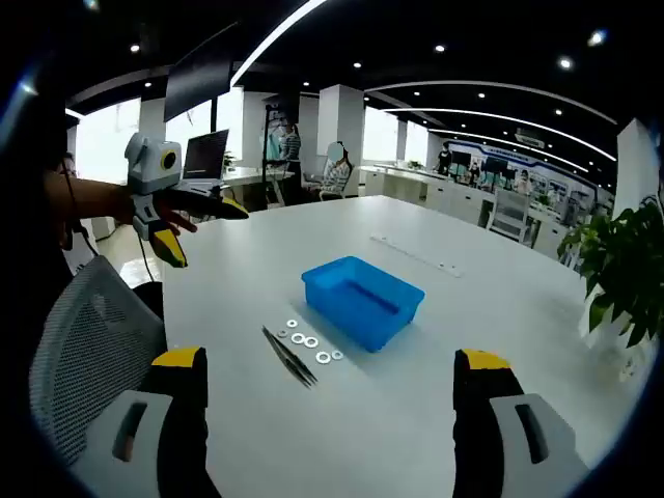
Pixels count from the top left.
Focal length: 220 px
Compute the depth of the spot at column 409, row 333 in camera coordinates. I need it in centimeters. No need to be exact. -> 31 centimeters
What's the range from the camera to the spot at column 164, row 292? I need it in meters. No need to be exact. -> 0.35 meters
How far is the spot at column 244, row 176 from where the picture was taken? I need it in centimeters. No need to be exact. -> 210 centimeters
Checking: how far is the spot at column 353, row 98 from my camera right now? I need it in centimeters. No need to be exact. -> 362 centimeters
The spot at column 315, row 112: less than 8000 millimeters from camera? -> yes
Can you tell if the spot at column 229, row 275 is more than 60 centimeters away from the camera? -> no
